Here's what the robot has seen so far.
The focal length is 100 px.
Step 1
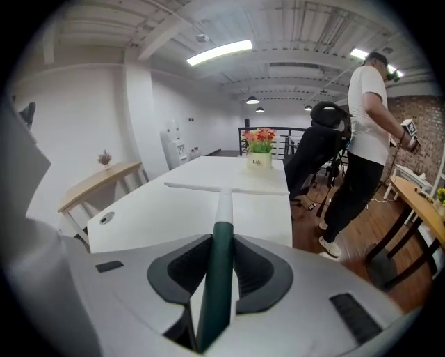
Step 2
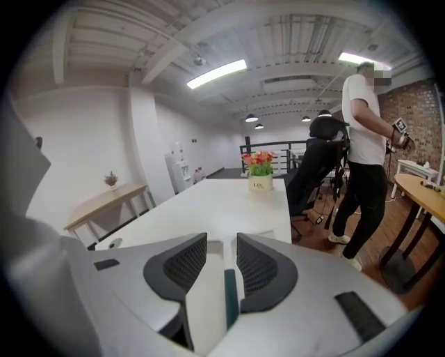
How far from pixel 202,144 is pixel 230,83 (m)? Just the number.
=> 2.07
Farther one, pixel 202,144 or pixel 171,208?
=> pixel 202,144
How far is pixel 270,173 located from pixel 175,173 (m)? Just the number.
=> 2.32
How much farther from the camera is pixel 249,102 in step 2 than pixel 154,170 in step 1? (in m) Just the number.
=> 1.96
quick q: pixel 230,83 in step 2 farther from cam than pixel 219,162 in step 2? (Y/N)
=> N
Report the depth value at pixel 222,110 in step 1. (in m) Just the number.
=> 4.26
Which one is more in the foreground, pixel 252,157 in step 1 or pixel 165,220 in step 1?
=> pixel 165,220 in step 1
